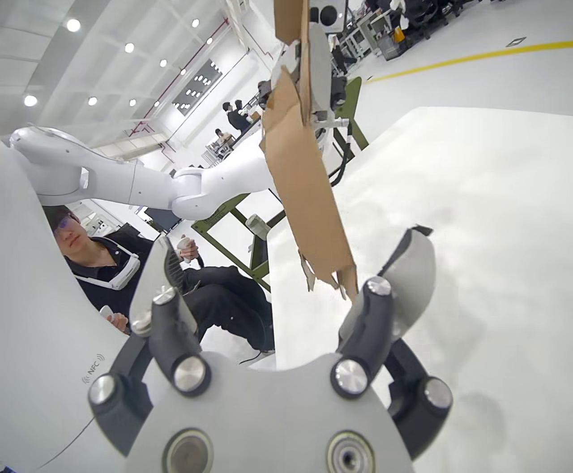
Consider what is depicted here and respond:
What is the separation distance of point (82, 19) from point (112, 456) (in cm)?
540.7

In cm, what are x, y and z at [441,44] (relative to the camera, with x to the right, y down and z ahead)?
(224.8, -254.3, 263.8)

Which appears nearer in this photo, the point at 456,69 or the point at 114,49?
the point at 456,69

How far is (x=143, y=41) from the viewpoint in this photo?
4226 mm

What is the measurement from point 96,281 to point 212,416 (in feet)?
3.44

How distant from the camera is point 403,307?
0.261 ft

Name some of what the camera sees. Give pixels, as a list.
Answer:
- carton (305, 188)

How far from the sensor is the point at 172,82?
544.3 cm

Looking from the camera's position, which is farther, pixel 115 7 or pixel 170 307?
pixel 115 7

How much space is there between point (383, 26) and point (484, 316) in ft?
16.31

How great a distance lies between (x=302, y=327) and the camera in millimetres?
392

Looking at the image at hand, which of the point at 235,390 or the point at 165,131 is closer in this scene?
the point at 235,390

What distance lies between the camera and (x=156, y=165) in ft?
18.18

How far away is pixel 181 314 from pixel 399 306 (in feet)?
0.27

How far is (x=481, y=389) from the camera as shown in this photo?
182mm

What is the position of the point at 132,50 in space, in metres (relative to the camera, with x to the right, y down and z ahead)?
(-2.970, -3.763, 4.210)

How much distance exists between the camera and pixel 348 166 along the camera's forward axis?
66.8 centimetres

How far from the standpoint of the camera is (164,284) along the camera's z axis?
3.68 inches
